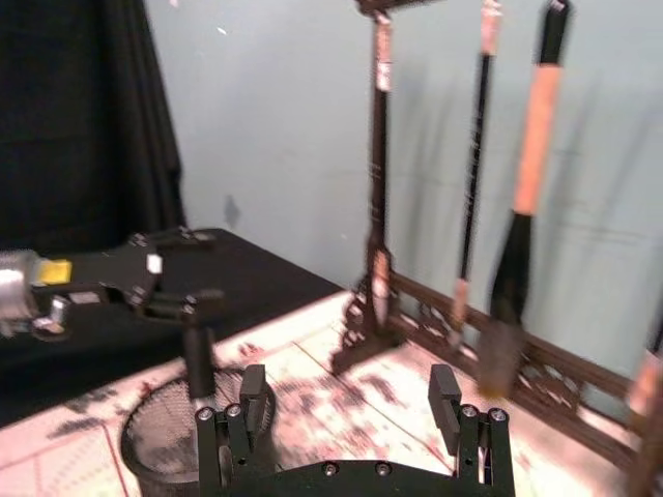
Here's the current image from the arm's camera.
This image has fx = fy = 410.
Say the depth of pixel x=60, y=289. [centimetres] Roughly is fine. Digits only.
33
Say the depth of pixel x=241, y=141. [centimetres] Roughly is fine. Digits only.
73
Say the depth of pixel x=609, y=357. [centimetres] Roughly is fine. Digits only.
35
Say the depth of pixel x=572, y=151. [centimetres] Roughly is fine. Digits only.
33
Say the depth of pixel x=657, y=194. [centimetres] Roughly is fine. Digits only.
30
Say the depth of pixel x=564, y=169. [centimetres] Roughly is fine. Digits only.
34
